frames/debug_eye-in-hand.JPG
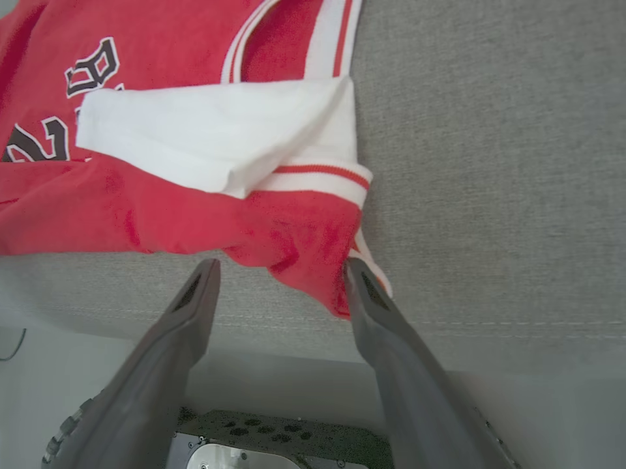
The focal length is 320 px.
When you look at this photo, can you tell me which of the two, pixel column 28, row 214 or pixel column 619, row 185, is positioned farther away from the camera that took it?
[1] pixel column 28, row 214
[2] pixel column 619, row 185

1

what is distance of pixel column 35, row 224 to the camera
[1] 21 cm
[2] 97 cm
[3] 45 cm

1

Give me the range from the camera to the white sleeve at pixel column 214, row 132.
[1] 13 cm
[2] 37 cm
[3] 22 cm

1

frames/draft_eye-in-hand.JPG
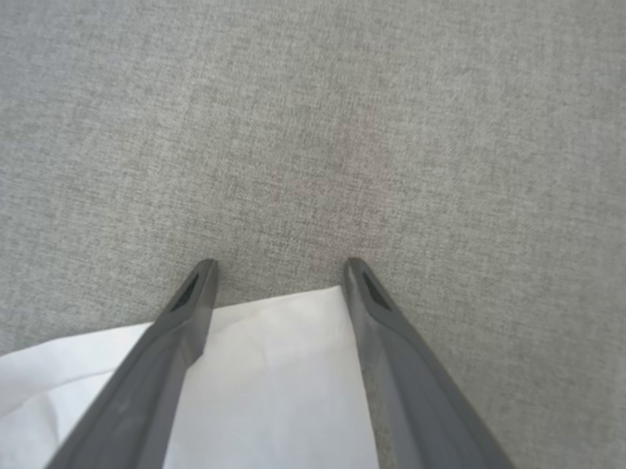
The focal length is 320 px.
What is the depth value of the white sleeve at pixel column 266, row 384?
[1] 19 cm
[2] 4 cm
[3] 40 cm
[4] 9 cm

4

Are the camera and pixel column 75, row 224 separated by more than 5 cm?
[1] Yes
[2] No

1

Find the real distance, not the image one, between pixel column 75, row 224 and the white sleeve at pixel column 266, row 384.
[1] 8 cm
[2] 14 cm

1

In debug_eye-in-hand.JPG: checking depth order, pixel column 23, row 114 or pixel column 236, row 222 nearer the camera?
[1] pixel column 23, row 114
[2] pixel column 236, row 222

2

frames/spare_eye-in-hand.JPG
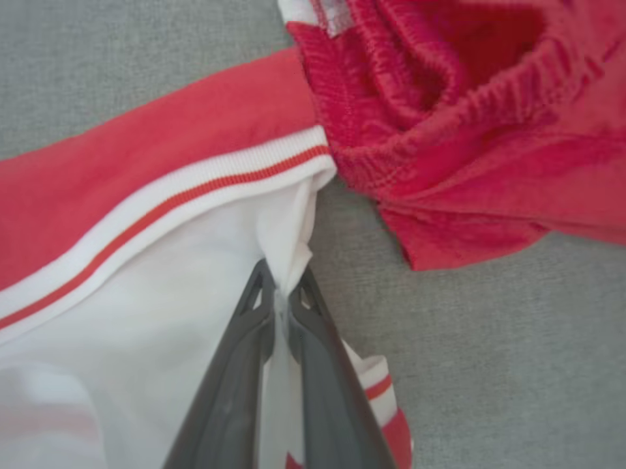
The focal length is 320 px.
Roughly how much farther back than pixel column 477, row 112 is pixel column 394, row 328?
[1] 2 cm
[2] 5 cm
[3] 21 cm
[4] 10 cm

2

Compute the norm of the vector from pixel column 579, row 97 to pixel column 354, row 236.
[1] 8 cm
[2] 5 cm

1

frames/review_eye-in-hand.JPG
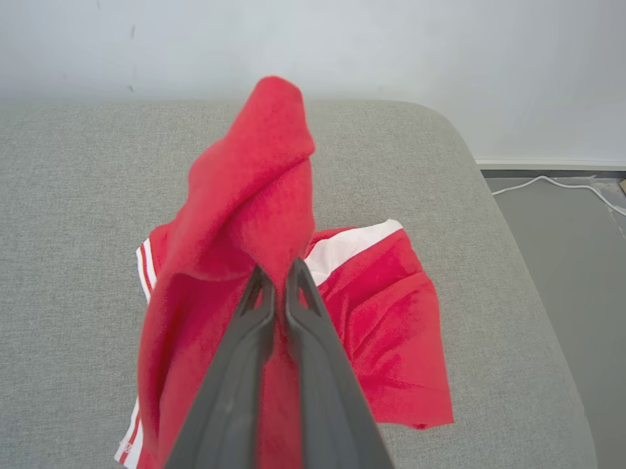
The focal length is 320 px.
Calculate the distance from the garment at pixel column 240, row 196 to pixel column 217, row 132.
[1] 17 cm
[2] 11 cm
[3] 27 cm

3

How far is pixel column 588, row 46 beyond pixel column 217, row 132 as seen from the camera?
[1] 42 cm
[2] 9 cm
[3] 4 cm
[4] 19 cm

4

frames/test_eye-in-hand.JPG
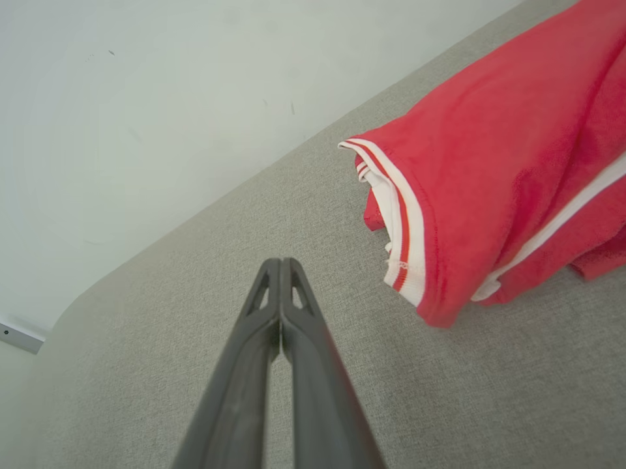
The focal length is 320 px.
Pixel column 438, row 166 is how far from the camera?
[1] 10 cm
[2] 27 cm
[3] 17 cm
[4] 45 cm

3

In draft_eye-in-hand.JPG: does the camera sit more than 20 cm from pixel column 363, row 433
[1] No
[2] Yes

1

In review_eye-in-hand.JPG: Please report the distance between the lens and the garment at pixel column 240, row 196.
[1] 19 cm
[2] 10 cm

2

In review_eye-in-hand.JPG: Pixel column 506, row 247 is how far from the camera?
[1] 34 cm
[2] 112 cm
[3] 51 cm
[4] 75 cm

1

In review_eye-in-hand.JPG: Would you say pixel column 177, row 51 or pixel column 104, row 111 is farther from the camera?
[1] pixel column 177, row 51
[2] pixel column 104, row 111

1

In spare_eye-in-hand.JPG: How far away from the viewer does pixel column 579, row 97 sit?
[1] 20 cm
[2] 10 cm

2

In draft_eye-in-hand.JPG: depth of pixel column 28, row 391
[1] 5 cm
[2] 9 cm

2

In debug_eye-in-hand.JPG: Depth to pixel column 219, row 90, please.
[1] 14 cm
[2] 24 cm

1

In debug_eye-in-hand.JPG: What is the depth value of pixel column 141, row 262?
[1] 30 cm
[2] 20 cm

2

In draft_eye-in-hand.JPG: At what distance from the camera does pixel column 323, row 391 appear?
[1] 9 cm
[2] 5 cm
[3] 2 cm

1

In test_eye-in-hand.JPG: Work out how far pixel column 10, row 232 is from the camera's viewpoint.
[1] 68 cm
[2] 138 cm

1

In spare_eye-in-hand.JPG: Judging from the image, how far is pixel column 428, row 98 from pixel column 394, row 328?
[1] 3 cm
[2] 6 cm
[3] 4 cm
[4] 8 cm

4

